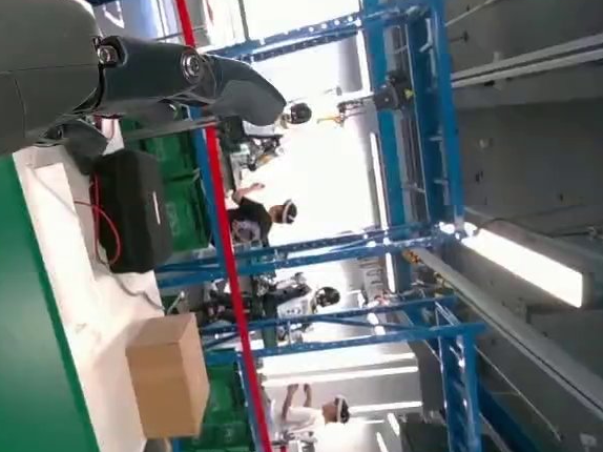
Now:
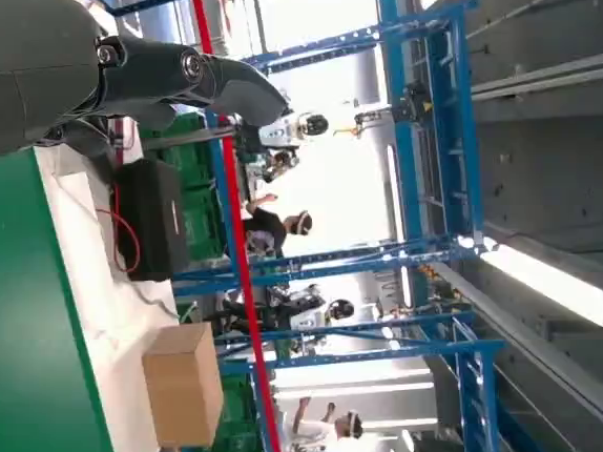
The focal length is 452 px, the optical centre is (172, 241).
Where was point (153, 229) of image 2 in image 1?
[135, 221]
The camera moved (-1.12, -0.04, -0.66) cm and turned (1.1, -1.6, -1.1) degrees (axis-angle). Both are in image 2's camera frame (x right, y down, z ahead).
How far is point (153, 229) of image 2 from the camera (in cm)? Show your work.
Match in image 1: (135, 221)
Lens distortion: small
Corrected for the turn = (135, 221) rotated by (-1.1, 1.6, 1.1) degrees = (148, 229)
Parallax in x = 148 − 153 = -5 px, too small to triangulate
Depth by eye ≈ 95.6 cm
